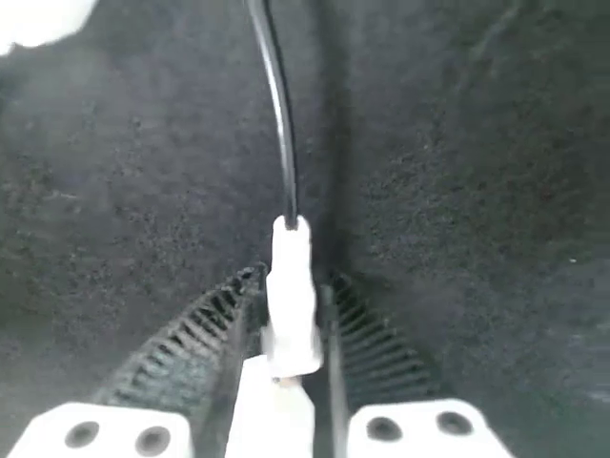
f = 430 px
Compute the depth of the plug at (291,320) in camera coordinates. -> 11.4 centimetres.
For this image, determine the depth of the spot at pixel (289,70). -> 9.5 centimetres.
Depth reading at the spot at pixel (470,384)? -> 13.7 centimetres.
depth of the spot at pixel (598,269) -> 11.4 centimetres.
How far back from the lens is the spot at pixel (28,278)? -> 12.8 centimetres.
What is the true 3D distance from the spot at pixel (598,269) to the plug at (291,320)? -> 8.2 centimetres.
Range to the spot at pixel (175,245)? -> 11.9 centimetres.
